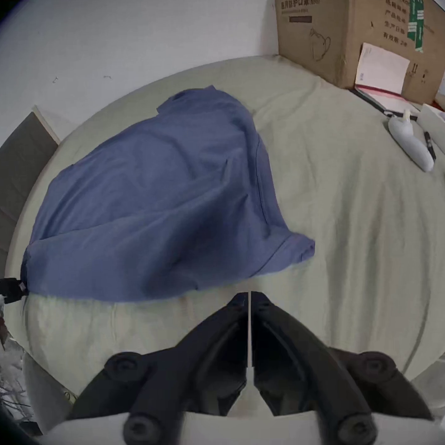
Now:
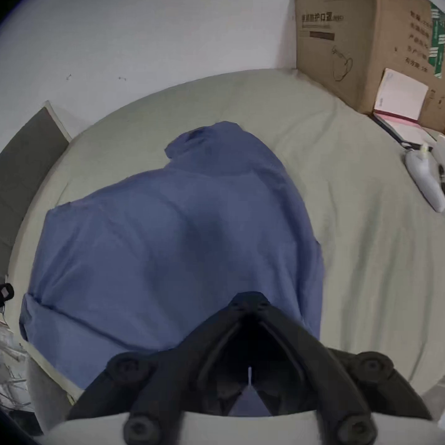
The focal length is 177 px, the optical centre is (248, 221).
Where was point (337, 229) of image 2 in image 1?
[316, 185]
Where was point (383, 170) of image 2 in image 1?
[364, 134]
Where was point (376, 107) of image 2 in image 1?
[357, 81]
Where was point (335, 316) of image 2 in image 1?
[319, 273]
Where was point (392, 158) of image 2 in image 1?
[373, 124]
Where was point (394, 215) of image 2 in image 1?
[378, 173]
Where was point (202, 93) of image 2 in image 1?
[185, 82]
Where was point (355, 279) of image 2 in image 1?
[339, 233]
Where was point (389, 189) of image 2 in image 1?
[371, 150]
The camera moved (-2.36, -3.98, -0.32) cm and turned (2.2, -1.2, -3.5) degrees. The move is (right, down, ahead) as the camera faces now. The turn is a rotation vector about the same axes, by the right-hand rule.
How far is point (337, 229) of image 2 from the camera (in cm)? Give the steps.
In image 1: (316, 185)
Lens distortion: too large to triangulate
Estimated depth ≈ 20.3 cm
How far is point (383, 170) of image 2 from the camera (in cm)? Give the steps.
In image 1: (364, 134)
Lens distortion: too large to triangulate
Estimated depth ≈ 25.0 cm
